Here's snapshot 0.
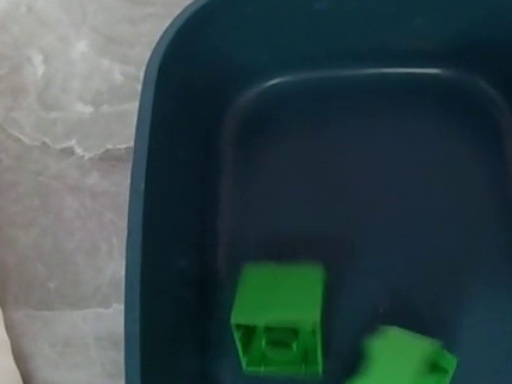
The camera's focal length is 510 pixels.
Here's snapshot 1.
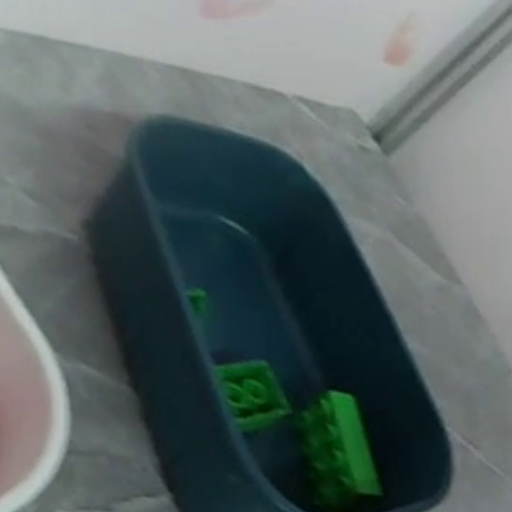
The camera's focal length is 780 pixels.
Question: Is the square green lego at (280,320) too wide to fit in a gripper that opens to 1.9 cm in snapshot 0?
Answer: yes

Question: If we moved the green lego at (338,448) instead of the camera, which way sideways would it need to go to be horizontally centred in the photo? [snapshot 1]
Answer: left

